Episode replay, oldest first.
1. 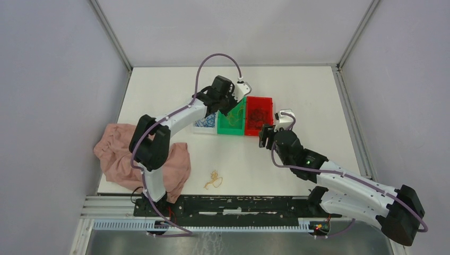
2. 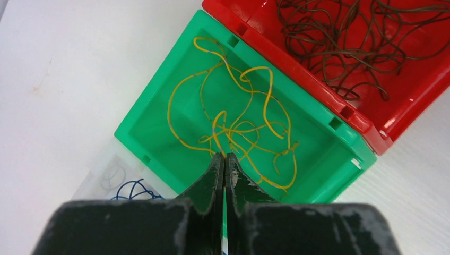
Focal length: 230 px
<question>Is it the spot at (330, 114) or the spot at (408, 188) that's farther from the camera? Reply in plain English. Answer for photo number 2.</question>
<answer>the spot at (408, 188)</answer>
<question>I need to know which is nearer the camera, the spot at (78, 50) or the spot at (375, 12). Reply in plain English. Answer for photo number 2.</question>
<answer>Looks like the spot at (375, 12).</answer>
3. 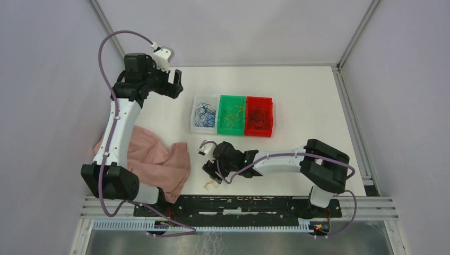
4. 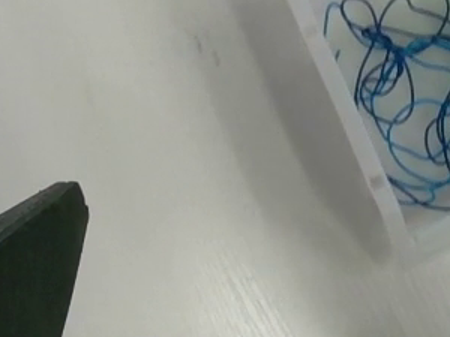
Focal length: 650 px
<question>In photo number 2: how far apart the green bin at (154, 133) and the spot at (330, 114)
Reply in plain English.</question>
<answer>14.4 cm</answer>
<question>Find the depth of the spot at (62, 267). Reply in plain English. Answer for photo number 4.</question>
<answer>Estimated at 13.8 cm.</answer>
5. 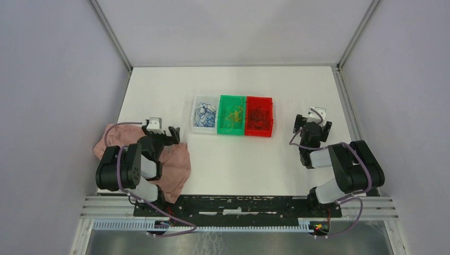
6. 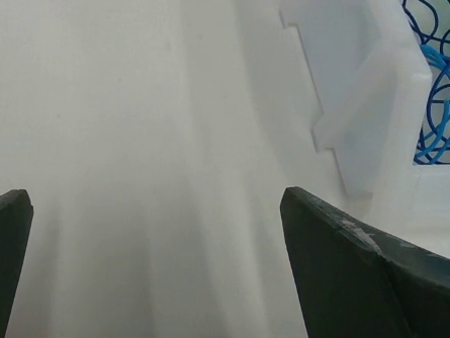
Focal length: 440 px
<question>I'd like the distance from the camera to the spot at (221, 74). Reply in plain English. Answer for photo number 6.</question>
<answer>The camera is 25.3 cm from the spot at (221, 74).</answer>
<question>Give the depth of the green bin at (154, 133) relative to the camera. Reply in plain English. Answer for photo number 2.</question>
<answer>Looks like 20.4 cm.</answer>
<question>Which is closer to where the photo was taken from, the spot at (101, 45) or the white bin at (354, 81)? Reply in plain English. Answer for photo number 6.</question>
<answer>That would be the white bin at (354, 81).</answer>
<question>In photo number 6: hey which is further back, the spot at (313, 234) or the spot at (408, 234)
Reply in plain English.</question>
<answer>My answer is the spot at (408, 234).</answer>
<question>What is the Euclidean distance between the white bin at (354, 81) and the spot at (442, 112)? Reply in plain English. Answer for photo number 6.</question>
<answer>Best guess: 8.1 cm.</answer>
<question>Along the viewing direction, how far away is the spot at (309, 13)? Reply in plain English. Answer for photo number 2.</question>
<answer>About 20.9 cm.</answer>
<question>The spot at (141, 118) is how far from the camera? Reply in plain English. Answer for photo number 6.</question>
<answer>The spot at (141, 118) sits about 22.8 cm away.</answer>
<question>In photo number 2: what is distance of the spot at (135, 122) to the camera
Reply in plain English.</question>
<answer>Approximately 18.1 cm.</answer>
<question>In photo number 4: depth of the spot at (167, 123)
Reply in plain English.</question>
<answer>The camera is 43.3 cm from the spot at (167, 123).</answer>
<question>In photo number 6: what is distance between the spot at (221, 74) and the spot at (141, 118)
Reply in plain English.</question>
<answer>I'd say 5.6 cm.</answer>
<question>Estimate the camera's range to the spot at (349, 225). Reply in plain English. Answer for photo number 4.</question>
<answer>That's 41.6 cm.</answer>
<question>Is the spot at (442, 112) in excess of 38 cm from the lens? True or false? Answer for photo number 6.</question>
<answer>False</answer>
